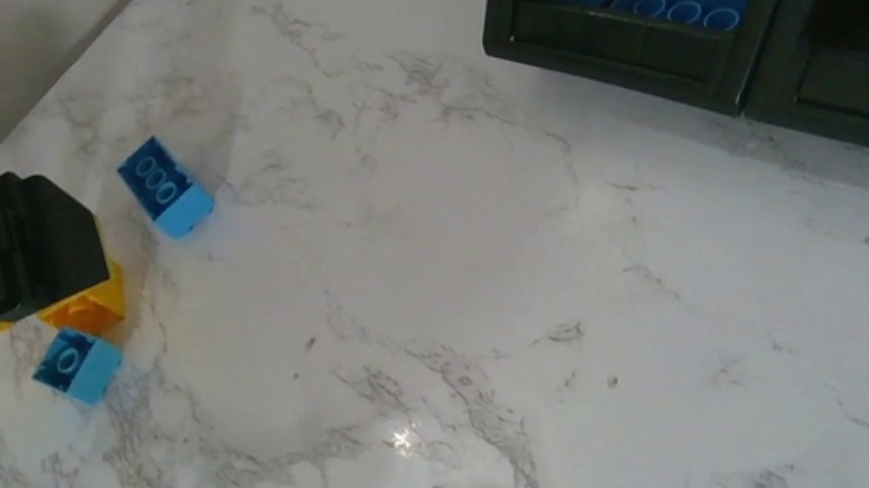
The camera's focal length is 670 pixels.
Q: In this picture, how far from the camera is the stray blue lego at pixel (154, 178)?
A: 37.9 cm
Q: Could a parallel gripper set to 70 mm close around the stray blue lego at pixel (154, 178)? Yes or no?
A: yes
